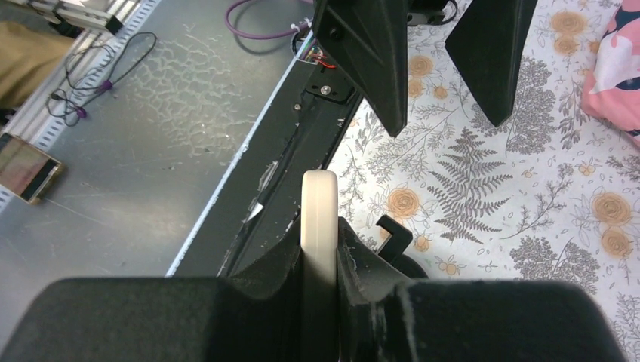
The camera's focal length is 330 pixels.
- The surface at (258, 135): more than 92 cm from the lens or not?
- No
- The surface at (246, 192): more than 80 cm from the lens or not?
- No
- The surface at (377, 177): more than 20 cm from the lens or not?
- Yes
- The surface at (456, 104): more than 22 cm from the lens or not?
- Yes
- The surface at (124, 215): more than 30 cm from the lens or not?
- Yes
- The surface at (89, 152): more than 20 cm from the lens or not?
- Yes
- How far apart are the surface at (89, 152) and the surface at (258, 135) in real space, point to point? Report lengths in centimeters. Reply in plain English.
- Looks like 29.9 cm.
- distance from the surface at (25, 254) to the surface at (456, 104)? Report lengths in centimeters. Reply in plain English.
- Somewhere around 68.4 cm.
